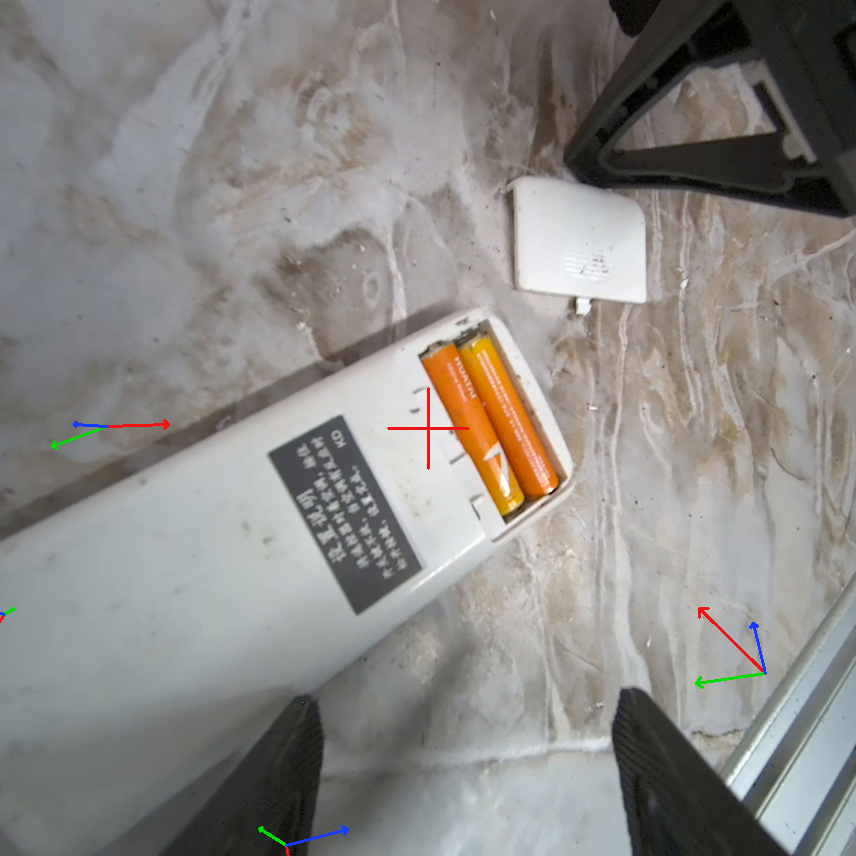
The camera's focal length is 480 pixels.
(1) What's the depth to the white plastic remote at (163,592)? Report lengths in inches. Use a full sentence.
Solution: From where the picture was taken, the white plastic remote at (163,592) is about 3.6in away.
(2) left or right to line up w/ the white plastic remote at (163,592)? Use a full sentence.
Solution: With the gripper as reference, the white plastic remote at (163,592) sits to the left.
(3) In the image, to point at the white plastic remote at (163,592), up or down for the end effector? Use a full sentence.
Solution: As shown by the wrist cam, the gripper reaches the white plastic remote at (163,592) in aim by moving up.
